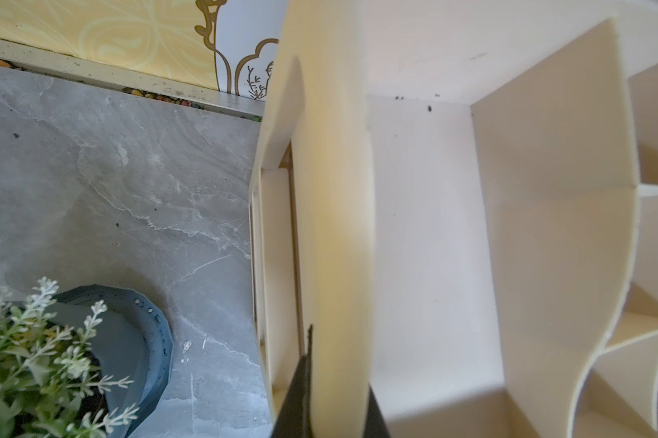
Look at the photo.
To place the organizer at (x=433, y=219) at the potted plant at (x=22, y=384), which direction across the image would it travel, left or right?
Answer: left
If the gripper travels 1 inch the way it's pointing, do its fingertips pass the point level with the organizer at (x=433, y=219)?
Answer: No
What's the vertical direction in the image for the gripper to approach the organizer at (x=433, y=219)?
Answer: up
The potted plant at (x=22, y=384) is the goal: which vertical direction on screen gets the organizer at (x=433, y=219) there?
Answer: down
